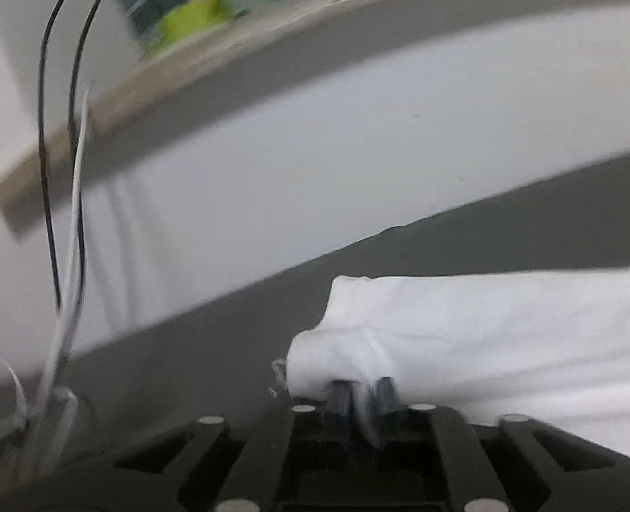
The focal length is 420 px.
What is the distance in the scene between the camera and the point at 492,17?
0.892 feet

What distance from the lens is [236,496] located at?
5.8cm

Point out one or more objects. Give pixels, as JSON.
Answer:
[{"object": "white garment", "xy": [555, 345]}, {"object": "dark grey bed sheet", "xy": [184, 368]}]

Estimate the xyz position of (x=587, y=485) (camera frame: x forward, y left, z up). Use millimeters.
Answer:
(52, -44, -37)

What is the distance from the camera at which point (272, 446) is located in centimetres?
7.5

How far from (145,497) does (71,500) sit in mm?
13

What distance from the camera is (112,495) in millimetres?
54

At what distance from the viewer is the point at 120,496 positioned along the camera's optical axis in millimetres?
54

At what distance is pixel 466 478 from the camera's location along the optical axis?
0.201 ft

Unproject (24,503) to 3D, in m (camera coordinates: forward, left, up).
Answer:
(0.047, 0.048, -0.038)

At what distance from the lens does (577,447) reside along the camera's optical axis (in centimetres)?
6.7

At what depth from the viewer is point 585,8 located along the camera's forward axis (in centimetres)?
25.8
